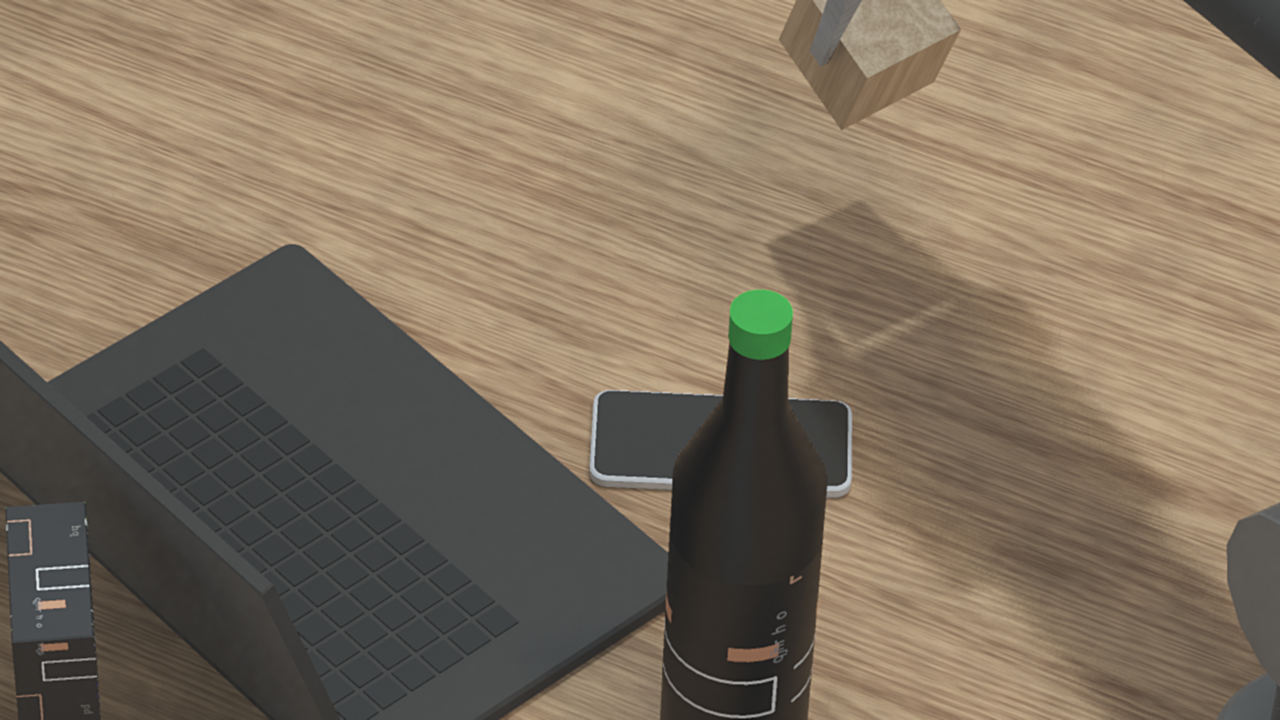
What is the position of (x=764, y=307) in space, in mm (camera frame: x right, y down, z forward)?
(59, -25, 2348)

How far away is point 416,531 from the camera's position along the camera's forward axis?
2.633 m

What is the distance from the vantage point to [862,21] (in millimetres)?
2662

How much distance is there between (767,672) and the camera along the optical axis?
8.124 feet

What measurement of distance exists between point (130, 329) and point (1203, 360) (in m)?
0.595

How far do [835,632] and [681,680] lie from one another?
138mm

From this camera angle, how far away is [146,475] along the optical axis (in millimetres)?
2387

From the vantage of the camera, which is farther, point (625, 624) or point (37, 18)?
point (37, 18)

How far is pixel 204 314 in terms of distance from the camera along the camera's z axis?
2742mm

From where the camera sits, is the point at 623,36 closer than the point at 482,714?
No

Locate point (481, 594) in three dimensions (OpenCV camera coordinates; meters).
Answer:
(-0.083, 0.123, 2.601)

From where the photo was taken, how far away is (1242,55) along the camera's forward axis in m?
2.938

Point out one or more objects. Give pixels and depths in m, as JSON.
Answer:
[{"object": "bottle", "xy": [745, 539], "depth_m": 2.403}]

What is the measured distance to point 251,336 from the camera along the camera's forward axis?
2.731 meters

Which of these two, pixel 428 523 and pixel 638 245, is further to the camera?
pixel 638 245

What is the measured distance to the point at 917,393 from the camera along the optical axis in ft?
8.966

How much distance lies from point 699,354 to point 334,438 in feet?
0.704

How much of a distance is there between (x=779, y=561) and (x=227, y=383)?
0.417m
